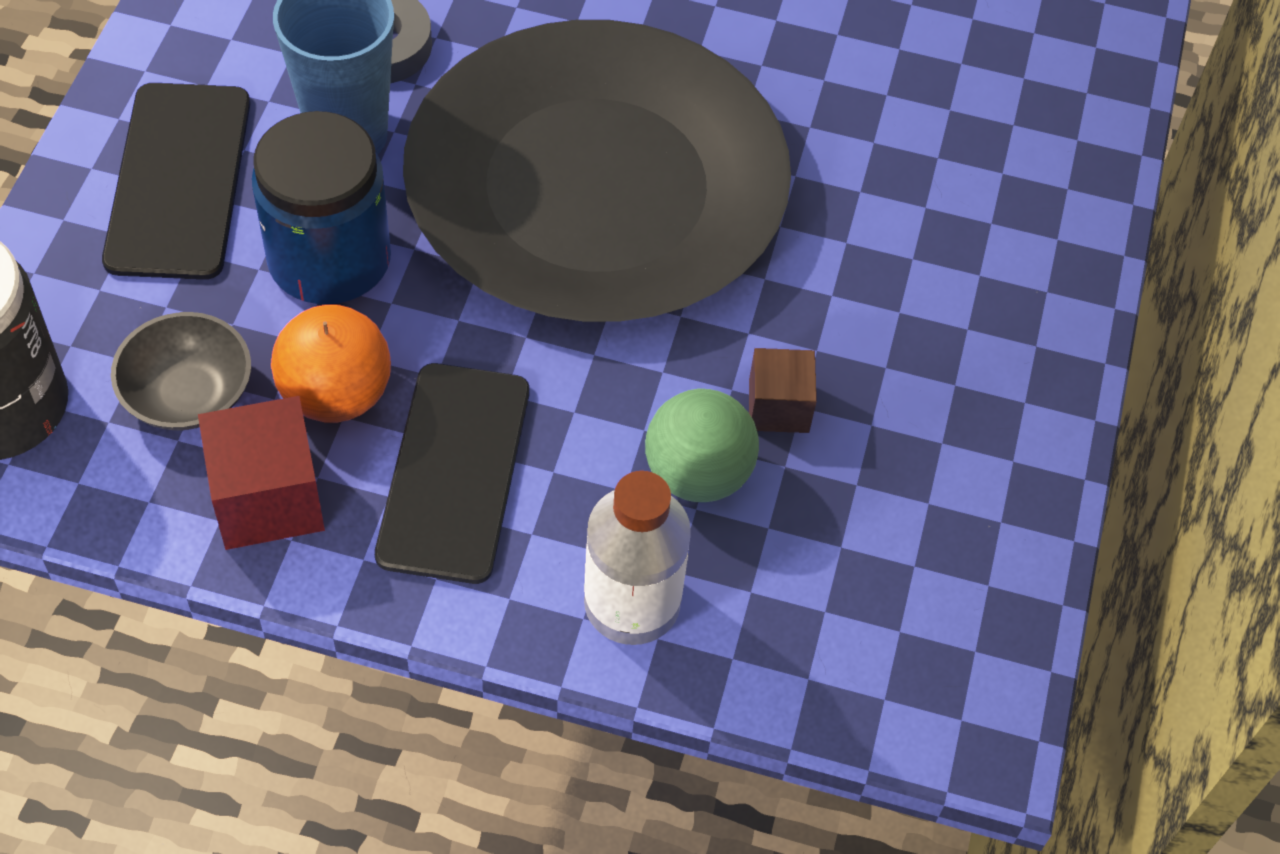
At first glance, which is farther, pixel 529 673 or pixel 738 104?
pixel 738 104

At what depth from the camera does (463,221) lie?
125.3 cm

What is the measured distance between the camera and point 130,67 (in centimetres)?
132.3

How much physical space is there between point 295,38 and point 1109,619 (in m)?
0.688

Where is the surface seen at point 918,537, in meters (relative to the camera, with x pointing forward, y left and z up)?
(1.159, -0.165, -0.066)

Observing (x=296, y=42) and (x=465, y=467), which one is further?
(x=296, y=42)

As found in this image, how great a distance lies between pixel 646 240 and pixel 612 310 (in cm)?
7.3

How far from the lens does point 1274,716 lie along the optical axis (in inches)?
34.32

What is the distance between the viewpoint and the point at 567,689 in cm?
109.7

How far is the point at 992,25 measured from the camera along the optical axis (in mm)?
1381

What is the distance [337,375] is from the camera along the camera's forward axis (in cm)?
113.3

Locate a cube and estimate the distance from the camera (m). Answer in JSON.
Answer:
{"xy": [260, 472], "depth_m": 1.095}

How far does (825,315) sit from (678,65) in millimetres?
213

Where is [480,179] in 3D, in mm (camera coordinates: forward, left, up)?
(1279, 104, 162)

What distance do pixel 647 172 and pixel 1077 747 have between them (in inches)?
19.97

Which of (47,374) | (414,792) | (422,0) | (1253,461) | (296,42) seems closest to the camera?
(1253,461)

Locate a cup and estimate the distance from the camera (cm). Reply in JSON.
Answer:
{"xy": [339, 76], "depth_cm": 120.0}

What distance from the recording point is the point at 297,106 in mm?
1312

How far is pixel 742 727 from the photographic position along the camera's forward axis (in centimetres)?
109.0
